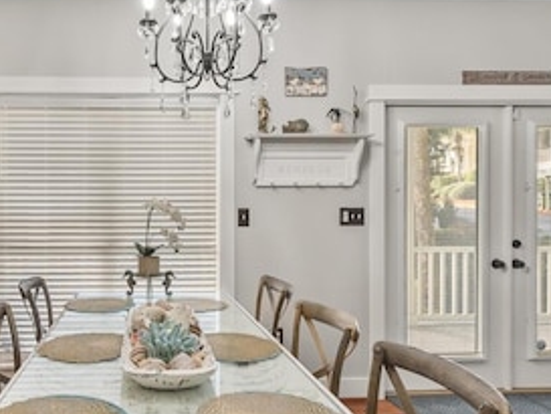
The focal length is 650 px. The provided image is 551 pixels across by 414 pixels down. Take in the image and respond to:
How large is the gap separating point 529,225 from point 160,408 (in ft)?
12.4

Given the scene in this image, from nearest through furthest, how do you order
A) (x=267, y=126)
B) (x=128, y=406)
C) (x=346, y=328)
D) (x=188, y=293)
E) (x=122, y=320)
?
(x=128, y=406) < (x=346, y=328) < (x=122, y=320) < (x=188, y=293) < (x=267, y=126)

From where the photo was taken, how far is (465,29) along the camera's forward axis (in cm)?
453

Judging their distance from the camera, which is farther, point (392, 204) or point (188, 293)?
point (392, 204)

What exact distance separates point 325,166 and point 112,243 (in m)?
1.44

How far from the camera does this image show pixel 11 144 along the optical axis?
154 inches

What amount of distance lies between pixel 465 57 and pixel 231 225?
184cm

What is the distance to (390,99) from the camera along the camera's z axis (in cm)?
435

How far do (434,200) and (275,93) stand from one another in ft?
4.15

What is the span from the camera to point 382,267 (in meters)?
4.29

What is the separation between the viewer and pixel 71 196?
3992 millimetres

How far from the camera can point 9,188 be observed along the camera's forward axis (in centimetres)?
390

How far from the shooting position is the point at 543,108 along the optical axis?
4.66 meters

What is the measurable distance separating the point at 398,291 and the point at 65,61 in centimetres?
260

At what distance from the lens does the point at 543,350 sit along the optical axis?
4.59 meters

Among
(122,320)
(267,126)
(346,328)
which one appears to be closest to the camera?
(346,328)

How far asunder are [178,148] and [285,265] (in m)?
1.01

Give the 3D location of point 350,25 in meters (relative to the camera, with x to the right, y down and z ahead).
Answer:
(0.44, -1.13, 4.37)

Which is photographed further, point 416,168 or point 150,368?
point 416,168

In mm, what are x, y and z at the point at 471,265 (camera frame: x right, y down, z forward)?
(1249, 404, 4527)

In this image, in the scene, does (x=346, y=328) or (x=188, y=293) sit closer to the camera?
(x=346, y=328)

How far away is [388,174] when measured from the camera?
14.5 ft

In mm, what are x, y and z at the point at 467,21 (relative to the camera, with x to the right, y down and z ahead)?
(1169, -1154, 4532)
